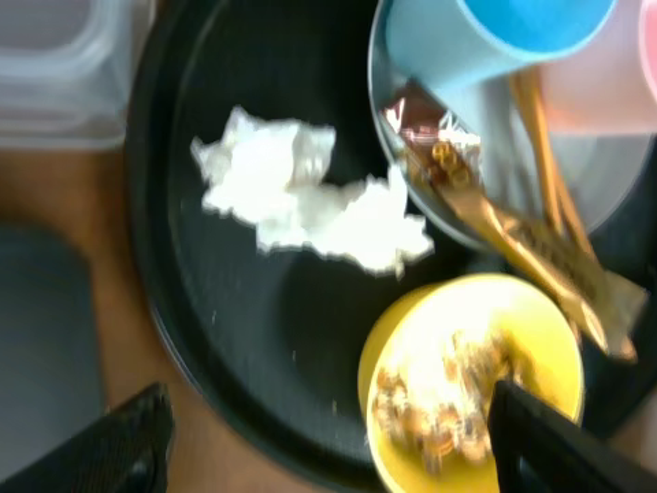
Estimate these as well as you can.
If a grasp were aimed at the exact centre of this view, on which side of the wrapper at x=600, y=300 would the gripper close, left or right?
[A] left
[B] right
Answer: [A]
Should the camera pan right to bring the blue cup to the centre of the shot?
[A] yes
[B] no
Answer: [A]
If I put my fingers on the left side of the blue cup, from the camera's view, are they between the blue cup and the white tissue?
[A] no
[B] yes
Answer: [B]
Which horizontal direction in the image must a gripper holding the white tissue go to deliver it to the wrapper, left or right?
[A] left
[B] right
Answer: [B]
